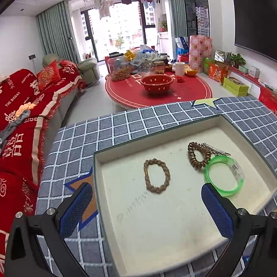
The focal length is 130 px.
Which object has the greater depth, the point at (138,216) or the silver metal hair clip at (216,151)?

The silver metal hair clip at (216,151) lies farther out.

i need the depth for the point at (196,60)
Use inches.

77 inches.

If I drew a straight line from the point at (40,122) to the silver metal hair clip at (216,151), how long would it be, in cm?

It comes to 108 centimetres.

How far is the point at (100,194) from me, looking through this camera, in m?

Depth: 0.18 metres.

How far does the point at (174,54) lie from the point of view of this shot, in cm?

I'd estimate 269 centimetres.

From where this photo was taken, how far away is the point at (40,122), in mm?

That's 792 millimetres.

